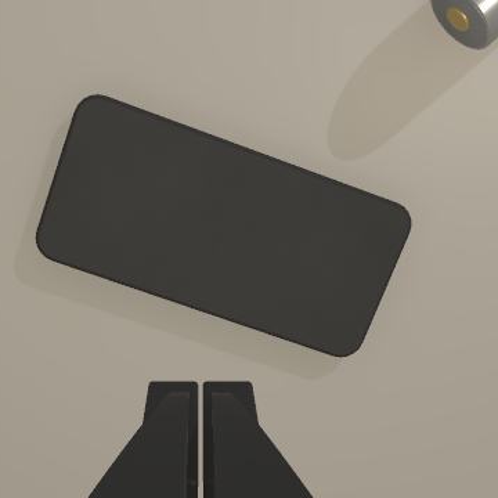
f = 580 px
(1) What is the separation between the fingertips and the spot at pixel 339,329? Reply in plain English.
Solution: Measured from the fingertips, the spot at pixel 339,329 is 17.0 centimetres away.
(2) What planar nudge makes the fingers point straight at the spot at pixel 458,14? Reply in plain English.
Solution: Lining the jaws up with the spot at pixel 458,14 requires a translation of 10.4 centimetres to the right and 8.1 centimetres up.
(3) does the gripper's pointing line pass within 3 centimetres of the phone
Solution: Yes
